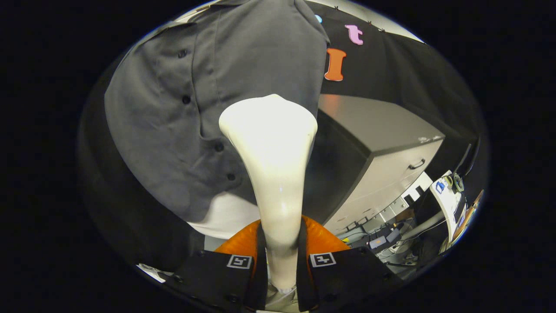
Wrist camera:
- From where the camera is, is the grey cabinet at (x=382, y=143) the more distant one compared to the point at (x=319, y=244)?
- Yes
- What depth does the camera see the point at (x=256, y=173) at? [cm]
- 11.8 cm
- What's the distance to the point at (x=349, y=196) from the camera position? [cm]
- 25.0 cm
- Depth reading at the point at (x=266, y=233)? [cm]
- 11.3 cm
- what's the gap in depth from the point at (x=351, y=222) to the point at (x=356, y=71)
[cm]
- 25.9 cm
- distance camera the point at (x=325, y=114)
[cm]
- 25.3 cm
